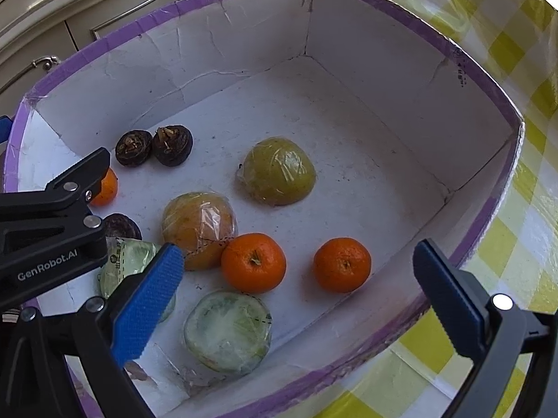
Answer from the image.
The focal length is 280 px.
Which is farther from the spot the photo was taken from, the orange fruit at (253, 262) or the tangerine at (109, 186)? The tangerine.
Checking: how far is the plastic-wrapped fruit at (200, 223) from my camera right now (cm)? 18.9 centimeters.
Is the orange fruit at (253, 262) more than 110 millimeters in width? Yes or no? No.
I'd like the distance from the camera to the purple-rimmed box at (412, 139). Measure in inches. 10.4 inches.
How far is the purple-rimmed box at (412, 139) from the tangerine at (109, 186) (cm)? 29.0 centimeters.
